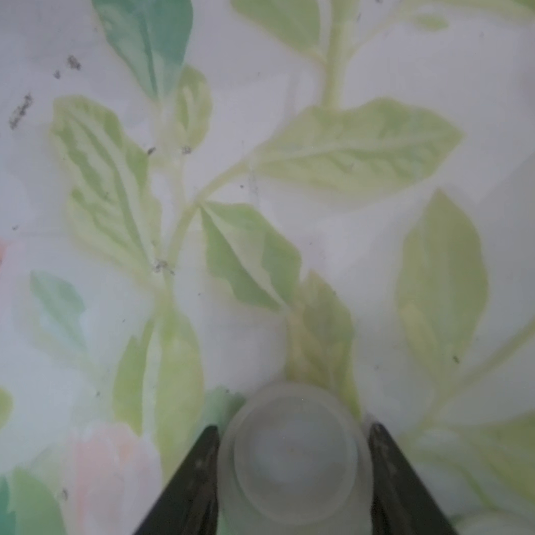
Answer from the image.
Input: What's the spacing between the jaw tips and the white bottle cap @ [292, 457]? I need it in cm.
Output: 0.4
